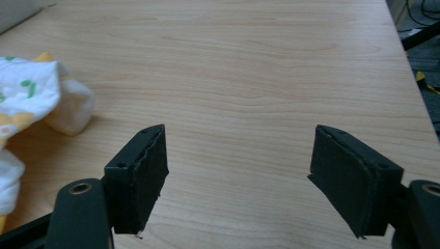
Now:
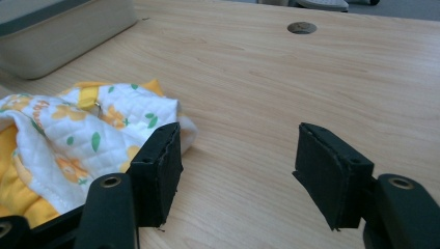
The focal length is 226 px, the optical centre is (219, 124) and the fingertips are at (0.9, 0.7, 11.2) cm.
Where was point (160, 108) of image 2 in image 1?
[36, 72]
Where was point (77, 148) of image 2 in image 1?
out of view
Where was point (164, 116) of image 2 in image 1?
[43, 81]
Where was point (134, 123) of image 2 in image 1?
[11, 97]
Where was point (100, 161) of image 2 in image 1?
out of view
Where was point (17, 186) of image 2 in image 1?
out of view
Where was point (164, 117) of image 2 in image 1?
[43, 82]
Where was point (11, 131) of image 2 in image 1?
out of view
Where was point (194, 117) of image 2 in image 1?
[103, 89]
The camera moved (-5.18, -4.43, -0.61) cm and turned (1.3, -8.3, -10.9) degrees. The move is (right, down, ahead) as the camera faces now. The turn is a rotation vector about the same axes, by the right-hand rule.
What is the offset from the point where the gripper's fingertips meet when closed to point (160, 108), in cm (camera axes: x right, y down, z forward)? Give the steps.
Match in image 1: (36, 72)
Lens distortion: small
Without the rotation = (36, 72) rotated by (-1.3, 8.3, 10.9) degrees = (96, 55)
Shift in x = 96 − 160 = -64 px
Pixels from centre = 96 − 219 = -123 px
Depth = (focal length × move right − pixels from centre × move ahead) ÷ shift = (226 × (-5.18) − (-123) × (-0.61)) ÷ (-64) = (-1170.68 − 75.03) ÷ (-64) = -1245.71 ÷ (-64) = 19.5 cm
Right of the camera = (x − centre x) × depth ÷ focal length = (160 − 219) × 19.5 ÷ 226 = -5.1 cm
Down from the camera = (y − centre y) × depth ÷ focal length = (108 − 124) × 19.5 ÷ 226 = -1.4 cm
From the fingertips = (right, down, depth) − fingertips = (-5.1, -1.4, 19.5) − (0.9, 0.7, 11.2) = (-6.0, -2.1, 8.3) cm
Would the fingertips close on that exact spot? no
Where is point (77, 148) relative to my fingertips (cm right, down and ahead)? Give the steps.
Match in image 1: out of view, so can't triangulate
Estimated depth ≈ 17.0 cm
Right of the camera ≈ -10.8 cm
Down from the camera ≈ 1.9 cm
From the fingertips = (right, down, depth) − fingertips = (-10.8, 1.9, 17.0) − (0.9, 0.7, 11.2) = (-11.7, 1.2, 5.8) cm
Would the fingertips close on that exact spot? no
